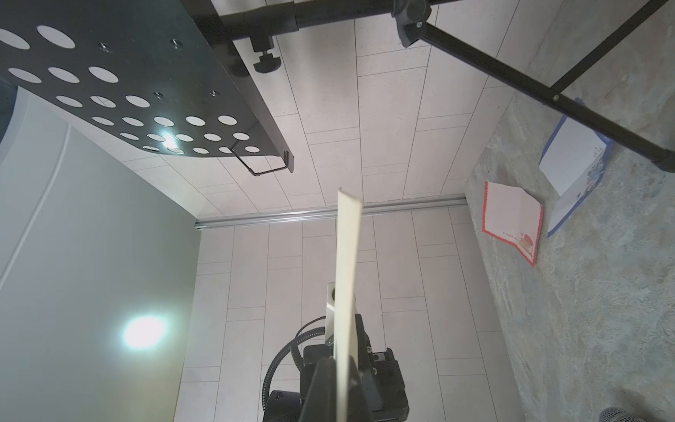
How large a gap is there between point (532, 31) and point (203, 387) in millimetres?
1134

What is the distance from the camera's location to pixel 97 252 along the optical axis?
0.66 m

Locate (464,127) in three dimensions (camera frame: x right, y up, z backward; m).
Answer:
(0.303, 0.184, -0.638)

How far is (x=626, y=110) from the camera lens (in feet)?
1.12

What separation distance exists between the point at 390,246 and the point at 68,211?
2.778 feet

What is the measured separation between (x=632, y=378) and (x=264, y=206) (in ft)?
2.93

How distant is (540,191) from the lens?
1.662ft

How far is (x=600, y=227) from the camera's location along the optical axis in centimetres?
38.5

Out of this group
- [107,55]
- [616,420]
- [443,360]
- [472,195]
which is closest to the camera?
[107,55]

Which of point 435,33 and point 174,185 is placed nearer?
point 435,33

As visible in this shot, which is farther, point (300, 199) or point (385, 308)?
point (300, 199)

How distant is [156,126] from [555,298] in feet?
2.29

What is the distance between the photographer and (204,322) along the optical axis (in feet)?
2.89

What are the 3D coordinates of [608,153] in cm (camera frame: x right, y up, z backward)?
(36.7, 7.2, -36.5)

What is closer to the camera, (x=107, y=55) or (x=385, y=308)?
(x=107, y=55)

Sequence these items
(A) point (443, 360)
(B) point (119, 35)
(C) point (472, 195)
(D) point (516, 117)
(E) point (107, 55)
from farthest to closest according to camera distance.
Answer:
(C) point (472, 195), (A) point (443, 360), (D) point (516, 117), (E) point (107, 55), (B) point (119, 35)

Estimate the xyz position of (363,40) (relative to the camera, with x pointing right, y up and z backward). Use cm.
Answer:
(4.5, 27.1, -46.1)

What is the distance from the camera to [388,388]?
0.29 m

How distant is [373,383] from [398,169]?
0.60 m

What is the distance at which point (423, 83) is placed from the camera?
0.54 m

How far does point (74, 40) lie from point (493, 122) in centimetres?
71.1

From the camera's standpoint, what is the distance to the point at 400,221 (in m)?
0.90

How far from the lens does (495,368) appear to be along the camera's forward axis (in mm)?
703
